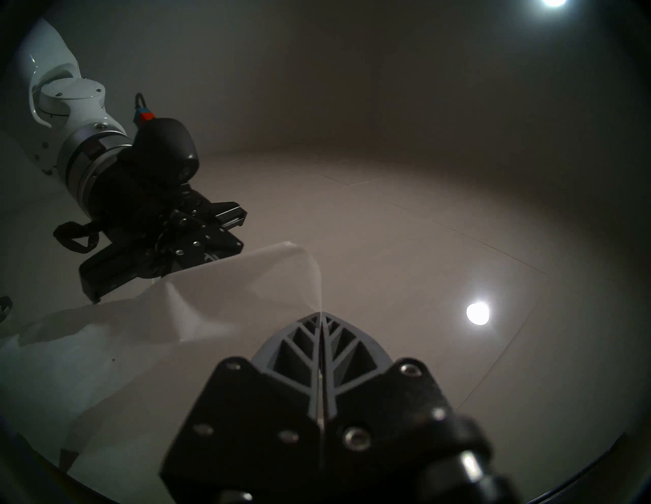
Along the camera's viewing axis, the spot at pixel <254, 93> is 117.2 centimetres out.
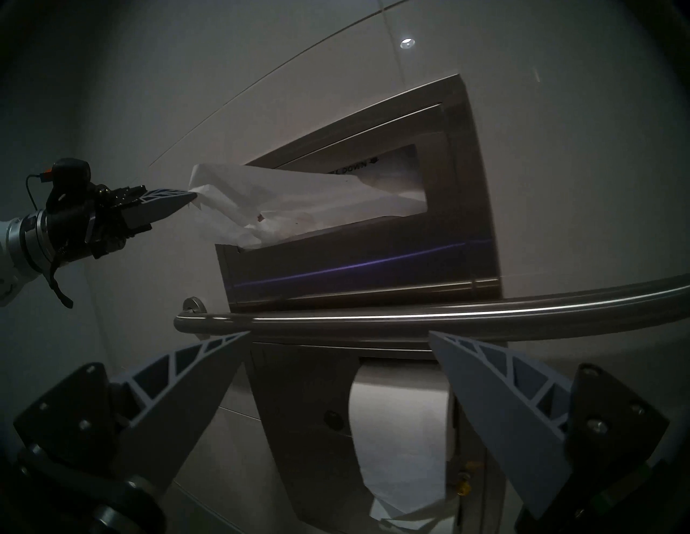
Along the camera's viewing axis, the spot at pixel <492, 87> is 23.4 centimetres out.
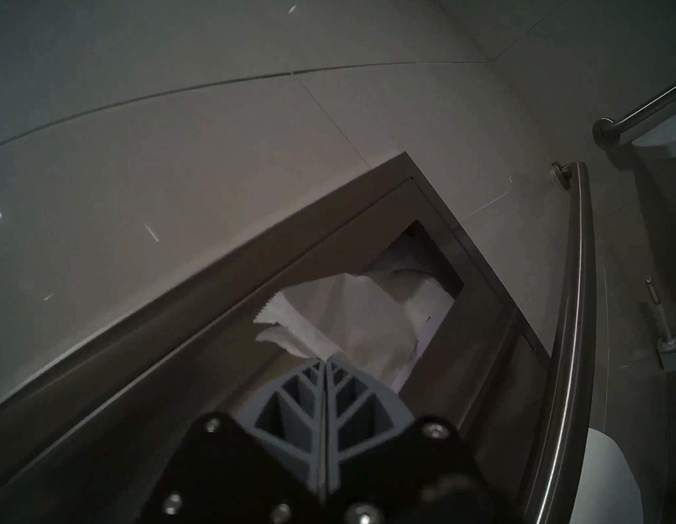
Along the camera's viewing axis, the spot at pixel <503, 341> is 30.0 centimetres out.
